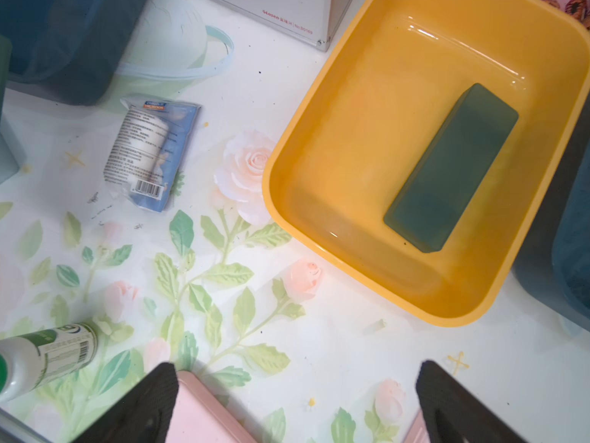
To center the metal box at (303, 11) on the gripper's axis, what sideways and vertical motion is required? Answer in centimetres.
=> Right: 0.7 cm / up: 16.7 cm
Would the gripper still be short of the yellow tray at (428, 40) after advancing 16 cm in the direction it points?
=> Yep
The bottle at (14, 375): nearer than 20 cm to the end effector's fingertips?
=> Nope
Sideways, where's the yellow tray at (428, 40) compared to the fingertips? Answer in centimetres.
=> Right: 17.7 cm
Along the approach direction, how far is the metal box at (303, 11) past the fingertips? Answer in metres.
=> About 0.333 m
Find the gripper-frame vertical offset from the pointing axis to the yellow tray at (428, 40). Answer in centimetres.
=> Up: 14.1 cm
